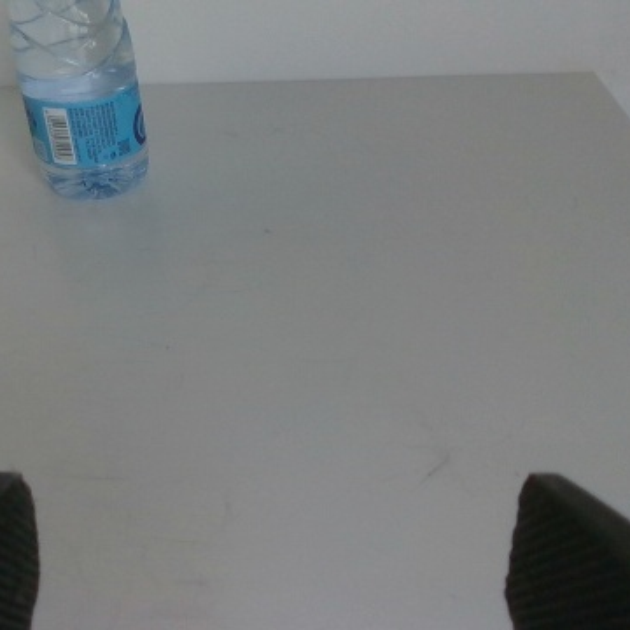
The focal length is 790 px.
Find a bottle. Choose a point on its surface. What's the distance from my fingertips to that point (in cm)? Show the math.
Where the fingertips would meet: pixel (279, 525), depth ≈ 11.9 cm
Bottle: pixel (69, 34), depth ≈ 41.2 cm
Forward = object depth − fingertip depth = 41.2 − 11.9 = 29.3 cm
Right of the fingertips ≈ -9.3 cm
Down from the fingertips ≈ -17.7 cm
Straight-line distance = √(forward² + right² + down²) = √(29.3² + (-9.3)² + (-17.7)²) = 35.5 cm
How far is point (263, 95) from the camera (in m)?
0.580
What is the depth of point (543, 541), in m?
0.107
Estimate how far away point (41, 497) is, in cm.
29.4
